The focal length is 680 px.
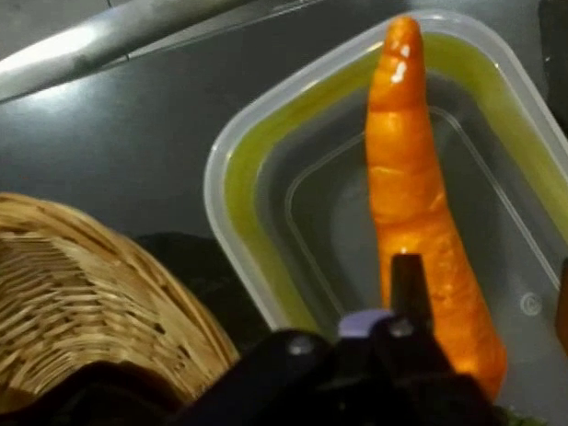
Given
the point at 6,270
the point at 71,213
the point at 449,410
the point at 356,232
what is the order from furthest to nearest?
the point at 356,232 → the point at 6,270 → the point at 71,213 → the point at 449,410

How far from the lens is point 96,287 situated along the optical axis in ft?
0.891

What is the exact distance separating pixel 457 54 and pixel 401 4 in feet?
0.110

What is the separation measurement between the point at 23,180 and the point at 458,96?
0.607ft

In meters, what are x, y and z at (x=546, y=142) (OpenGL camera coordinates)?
(0.105, 0.029, -0.260)

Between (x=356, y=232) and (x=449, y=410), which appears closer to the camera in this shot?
(x=449, y=410)

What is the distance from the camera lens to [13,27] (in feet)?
3.979

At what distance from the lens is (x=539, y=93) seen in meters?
0.273

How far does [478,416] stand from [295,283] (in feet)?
0.637

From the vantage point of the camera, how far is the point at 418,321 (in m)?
0.130

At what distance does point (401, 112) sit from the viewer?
207 millimetres

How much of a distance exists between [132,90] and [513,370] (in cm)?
19.8

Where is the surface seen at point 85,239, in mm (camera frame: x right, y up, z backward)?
(-61, -9, -220)

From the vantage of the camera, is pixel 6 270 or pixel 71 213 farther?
pixel 6 270

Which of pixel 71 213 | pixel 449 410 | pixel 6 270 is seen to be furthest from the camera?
pixel 6 270

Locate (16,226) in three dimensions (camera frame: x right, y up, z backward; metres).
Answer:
(-0.083, -0.005, -0.224)

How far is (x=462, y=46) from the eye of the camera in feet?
0.876

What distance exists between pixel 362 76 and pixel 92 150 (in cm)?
11.7

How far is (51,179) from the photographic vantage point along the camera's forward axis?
11.75 inches

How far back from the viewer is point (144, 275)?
0.221 metres

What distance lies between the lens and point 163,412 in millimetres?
271

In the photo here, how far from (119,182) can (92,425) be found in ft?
0.322

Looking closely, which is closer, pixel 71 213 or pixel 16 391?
pixel 71 213
